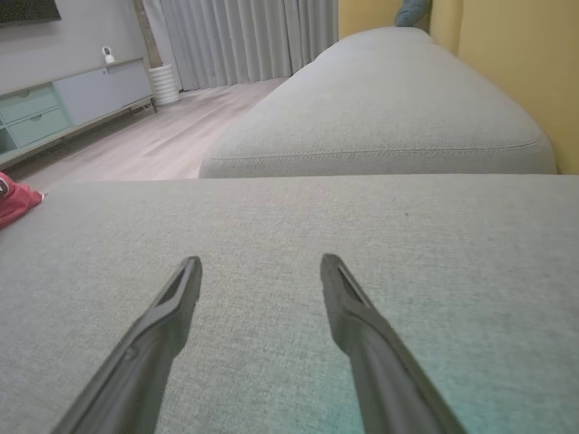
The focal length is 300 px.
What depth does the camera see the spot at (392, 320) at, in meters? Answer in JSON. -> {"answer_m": 0.14}
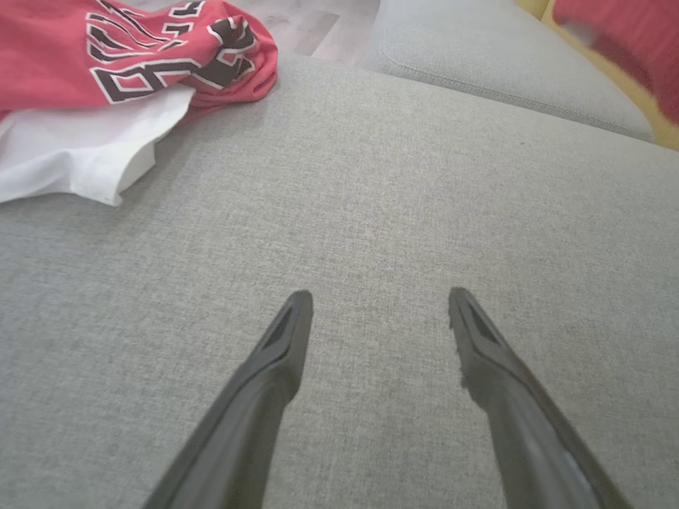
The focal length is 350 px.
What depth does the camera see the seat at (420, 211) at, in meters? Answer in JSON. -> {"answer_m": 0.21}
